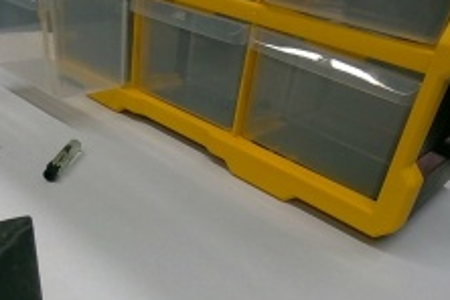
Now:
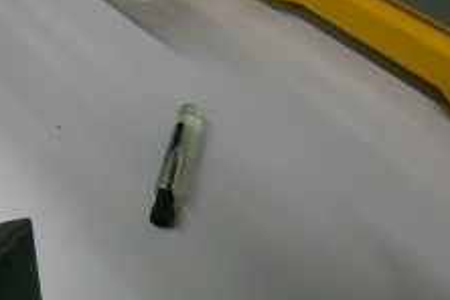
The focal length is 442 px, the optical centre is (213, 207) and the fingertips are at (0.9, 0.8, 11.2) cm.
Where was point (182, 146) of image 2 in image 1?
[68, 153]
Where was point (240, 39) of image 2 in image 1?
[111, 127]
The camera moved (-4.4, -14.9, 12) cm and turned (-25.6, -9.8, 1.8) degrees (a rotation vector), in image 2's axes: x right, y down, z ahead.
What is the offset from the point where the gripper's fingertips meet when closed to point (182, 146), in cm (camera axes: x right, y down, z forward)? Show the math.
Same point in image 1: (68, 153)
Lens distortion: small
Corrected for the turn = (68, 153) rotated by (25.6, 9.8, -1.8) degrees = (127, -63)
Shift in y = -63 − 146 = -209 px
Pixels from centre = -63 − 207 = -270 px
Depth = (focal length × move down − pixels from centre × move ahead) / shift = (442 × (-14.9) − (-270) × 12) / (-209) = (-6585.8 − (-3240)) / (-209) = -3345.8 / (-209) = 16.0 cm
Right of the camera = (x − centre x) × depth / focal length = (182 − 213) × 16.0 / 442 = -1.1 cm
Down from the camera = (y − centre y) × depth / focal length = (146 − 207) × 16.0 / 442 = -2.2 cm
From the fingertips = (right, down, depth) − fingertips = (-1.1, -2.2, 16.0) − (0.9, 0.8, 11.2) = (-2.0, -3.0, 4.8) cm
Is that point where the fingertips would close? no
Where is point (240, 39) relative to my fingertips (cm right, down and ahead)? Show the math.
Same point in image 1: (111, 127)
Lens distortion: small
Corrected for the turn = (111, 127) rotated by (25.6, 9.8, -1.8) degrees = (170, -104)
Shift in y = -104 − 39 = -143 px
Pixels from centre = -104 − 207 = -311 px
Depth = (focal length × move down − pixels from centre × move ahead) / shift = (442 × (-14.9) − (-311) × 12) / (-143) = (-6585.8 − (-3732)) / (-143) = -2853.8 / (-143) = 20.0 cm
Right of the camera = (x − centre x) × depth / focal length = (240 − 213) × 20.0 / 442 = 1.2 cm
Down from the camera = (y − centre y) × depth / focal length = (39 − 207) × 20.0 / 442 = -7.6 cm
From the fingertips = (right, down, depth) − fingertips = (1.2, -7.6, 20.0) − (0.9, 0.8, 11.2) = (0.3, -8.4, 8.8) cm
Is that point where the fingertips would close? no
